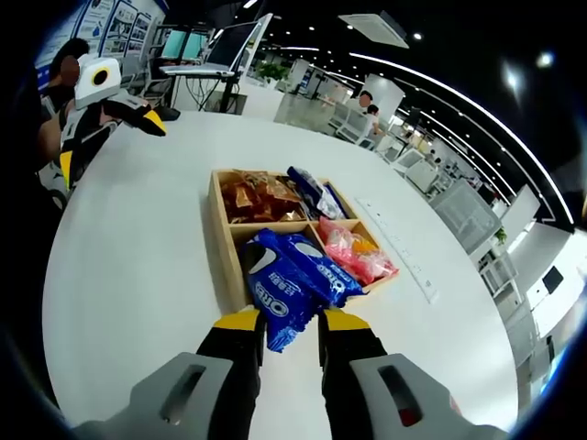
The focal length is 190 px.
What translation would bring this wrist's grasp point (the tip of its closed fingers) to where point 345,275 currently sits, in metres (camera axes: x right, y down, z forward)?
(0.036, -0.010, 0.033)

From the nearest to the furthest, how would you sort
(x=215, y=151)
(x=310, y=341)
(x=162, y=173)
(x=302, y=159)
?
1. (x=310, y=341)
2. (x=162, y=173)
3. (x=215, y=151)
4. (x=302, y=159)

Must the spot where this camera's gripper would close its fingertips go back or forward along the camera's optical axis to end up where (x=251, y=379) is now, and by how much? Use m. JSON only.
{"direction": "back", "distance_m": 0.078}

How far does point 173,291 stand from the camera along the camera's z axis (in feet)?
0.50

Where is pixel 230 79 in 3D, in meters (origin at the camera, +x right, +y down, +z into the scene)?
(-0.263, -0.624, 0.632)

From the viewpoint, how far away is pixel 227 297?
17.5 cm

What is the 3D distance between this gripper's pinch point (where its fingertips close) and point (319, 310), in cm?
1.1

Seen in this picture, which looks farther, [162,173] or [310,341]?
[162,173]

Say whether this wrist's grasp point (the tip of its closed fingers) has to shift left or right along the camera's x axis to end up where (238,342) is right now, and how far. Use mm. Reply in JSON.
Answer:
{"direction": "left", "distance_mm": 33}

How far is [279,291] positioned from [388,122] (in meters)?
6.06

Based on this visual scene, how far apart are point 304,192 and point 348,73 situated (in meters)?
6.35

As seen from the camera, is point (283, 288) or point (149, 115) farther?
point (149, 115)

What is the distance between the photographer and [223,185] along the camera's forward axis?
233 millimetres

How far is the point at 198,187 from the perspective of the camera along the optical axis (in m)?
0.27

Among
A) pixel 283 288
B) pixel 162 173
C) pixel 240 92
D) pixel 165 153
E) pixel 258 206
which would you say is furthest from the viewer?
pixel 240 92

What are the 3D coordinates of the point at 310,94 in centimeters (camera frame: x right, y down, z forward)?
(53.9, -369.4, 463.7)

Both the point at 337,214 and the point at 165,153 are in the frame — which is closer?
the point at 337,214

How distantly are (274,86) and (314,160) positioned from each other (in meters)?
1.81

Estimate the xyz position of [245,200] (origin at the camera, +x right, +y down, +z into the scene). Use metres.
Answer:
(-0.051, -0.026, 0.209)

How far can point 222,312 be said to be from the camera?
162 mm

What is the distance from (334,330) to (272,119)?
2.21 m

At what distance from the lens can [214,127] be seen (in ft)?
1.46

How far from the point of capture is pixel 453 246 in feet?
1.82

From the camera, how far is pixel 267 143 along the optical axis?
0.48 m

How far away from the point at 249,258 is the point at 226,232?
0.04m

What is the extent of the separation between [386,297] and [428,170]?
5.43 metres

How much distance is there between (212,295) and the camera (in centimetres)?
16.9
